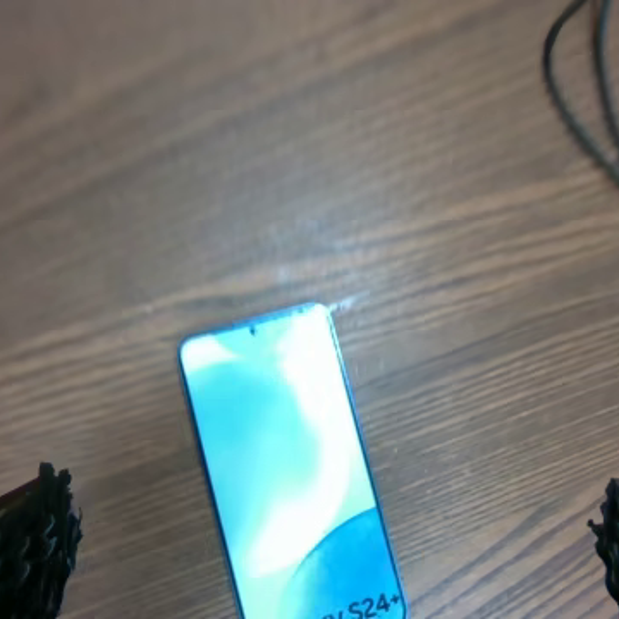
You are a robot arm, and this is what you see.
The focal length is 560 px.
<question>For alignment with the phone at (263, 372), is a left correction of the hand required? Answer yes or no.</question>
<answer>yes</answer>
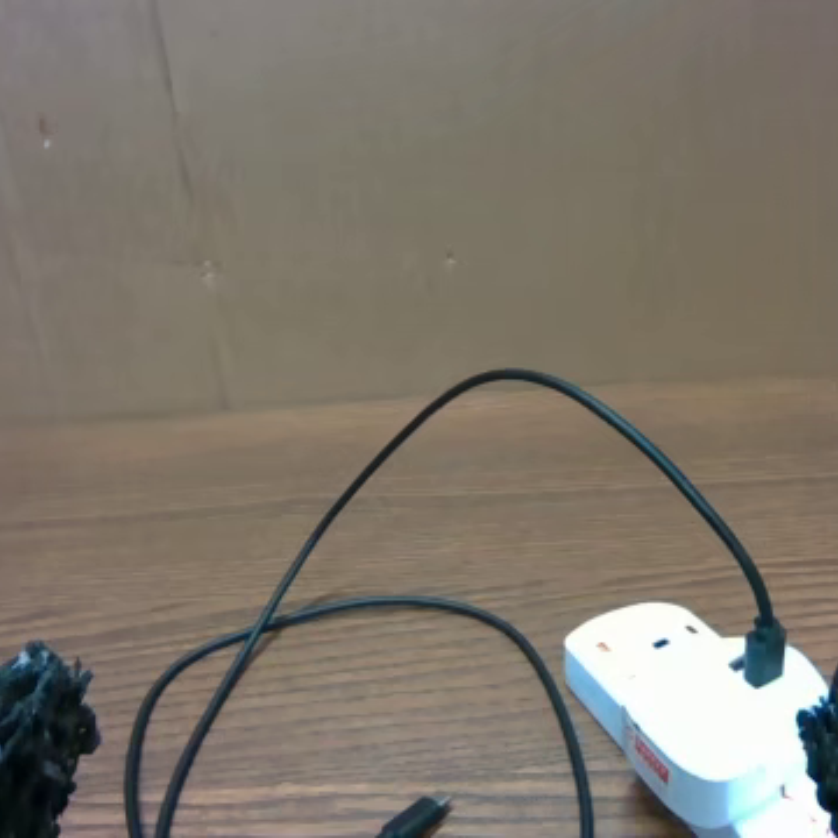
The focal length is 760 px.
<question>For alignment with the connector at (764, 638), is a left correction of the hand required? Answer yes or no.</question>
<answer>no</answer>
